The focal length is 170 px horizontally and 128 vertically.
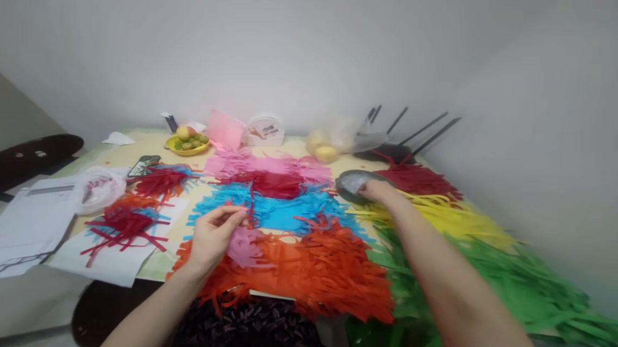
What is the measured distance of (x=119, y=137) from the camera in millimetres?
575

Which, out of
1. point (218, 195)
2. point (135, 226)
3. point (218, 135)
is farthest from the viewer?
point (218, 135)

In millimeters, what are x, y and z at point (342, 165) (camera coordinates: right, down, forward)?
(127, -47, 825)

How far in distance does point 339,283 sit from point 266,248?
0.165m

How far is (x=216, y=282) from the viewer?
0.307m

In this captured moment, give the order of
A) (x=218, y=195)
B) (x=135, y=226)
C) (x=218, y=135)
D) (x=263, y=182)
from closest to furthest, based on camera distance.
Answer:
(x=135, y=226) → (x=218, y=195) → (x=263, y=182) → (x=218, y=135)

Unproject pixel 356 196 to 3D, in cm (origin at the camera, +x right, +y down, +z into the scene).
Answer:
(12.8, 9.2, 60.0)

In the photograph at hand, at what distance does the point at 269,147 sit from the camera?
0.773 metres

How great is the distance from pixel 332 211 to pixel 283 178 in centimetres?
20.0

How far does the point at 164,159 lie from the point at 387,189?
76.0 centimetres

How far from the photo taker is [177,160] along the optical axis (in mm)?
582

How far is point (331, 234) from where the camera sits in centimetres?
47.8

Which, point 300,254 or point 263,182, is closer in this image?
point 300,254

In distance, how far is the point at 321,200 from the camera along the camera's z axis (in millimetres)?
522

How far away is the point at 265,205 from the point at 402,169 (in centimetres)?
58.6

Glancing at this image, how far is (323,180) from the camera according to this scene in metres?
0.662

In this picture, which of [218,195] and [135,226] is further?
[218,195]

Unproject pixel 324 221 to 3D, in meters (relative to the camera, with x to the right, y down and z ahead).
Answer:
(0.035, 0.165, 0.495)

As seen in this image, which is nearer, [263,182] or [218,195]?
[218,195]

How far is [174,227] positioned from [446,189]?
89.4 cm

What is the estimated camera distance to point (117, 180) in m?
0.360

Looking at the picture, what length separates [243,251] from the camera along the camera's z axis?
0.269 metres

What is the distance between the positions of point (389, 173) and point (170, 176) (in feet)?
2.573
